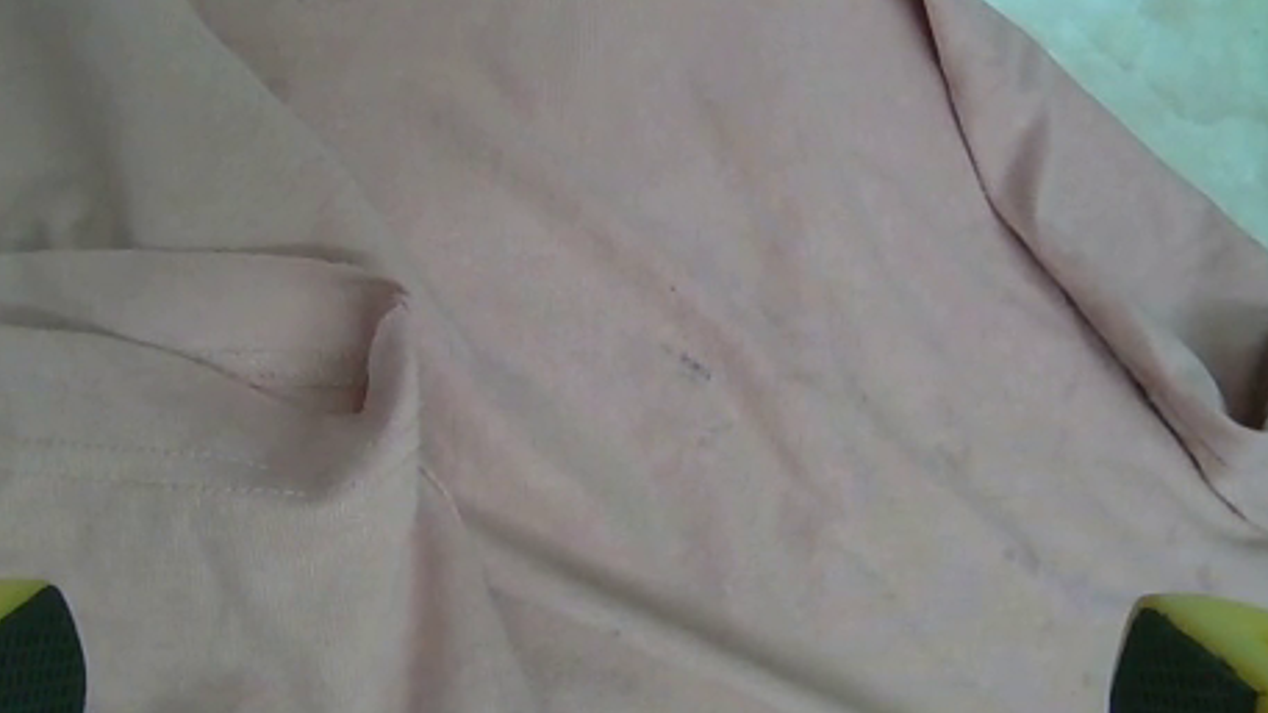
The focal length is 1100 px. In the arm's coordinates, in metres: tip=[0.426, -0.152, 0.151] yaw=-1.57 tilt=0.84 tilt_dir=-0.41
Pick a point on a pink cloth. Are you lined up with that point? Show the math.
Pink cloth: at (589, 381)
Going straight down, the gripper lands at: (312, 603)
Gap right in the image ≈ 0.057 m
Gap up in the image ≈ 0.048 m
Image right, in the arm's axes = (cos(yaw), sin(yaw)) = (cos(-1.57), sin(-1.57)) = (0.001, -1.000)
Image up, in the arm's axes = (-sin(yaw), cos(yaw)) = (1.000, 0.001)
Move = gap right × image right + gap up × image up = 0.057 × (0.001, -1.000) + 0.048 × (1.000, 0.001) = (0.048, -0.057) m
New position = tip + move = (0.426, -0.152) + (0.048, -0.057) = (0.474, -0.209) m
Distance to move = √(0.048² + (-0.057)²) = 0.075 m
Lined up (within 0.02 m)? 0.075 ≥ 0.02, so no
